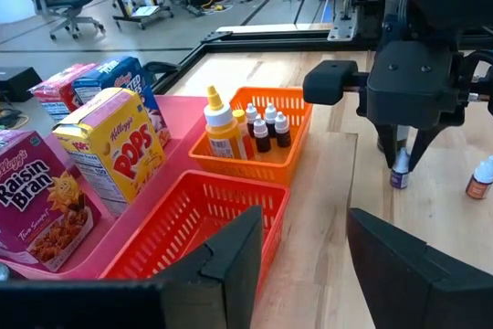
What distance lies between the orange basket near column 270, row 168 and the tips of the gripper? 181 mm.
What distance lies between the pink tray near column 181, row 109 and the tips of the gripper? 344 mm.
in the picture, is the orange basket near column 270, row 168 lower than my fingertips No.
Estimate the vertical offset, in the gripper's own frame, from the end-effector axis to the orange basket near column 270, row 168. Down by 44 mm.
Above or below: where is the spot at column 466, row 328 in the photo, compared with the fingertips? Below.
